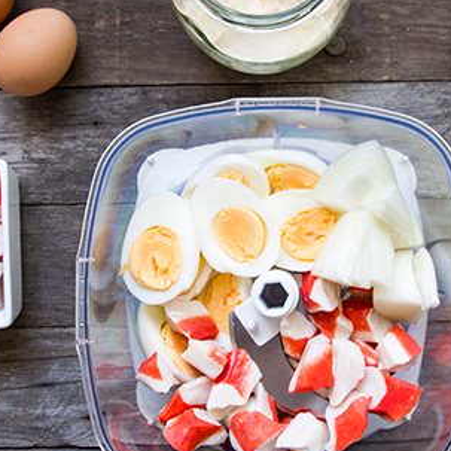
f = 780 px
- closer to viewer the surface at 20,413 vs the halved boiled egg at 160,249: the halved boiled egg at 160,249
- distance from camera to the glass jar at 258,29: 0.397 metres
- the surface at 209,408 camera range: 0.399 metres
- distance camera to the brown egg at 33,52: 0.444 metres
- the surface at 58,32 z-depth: 0.455 metres
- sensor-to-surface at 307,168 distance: 0.433 metres
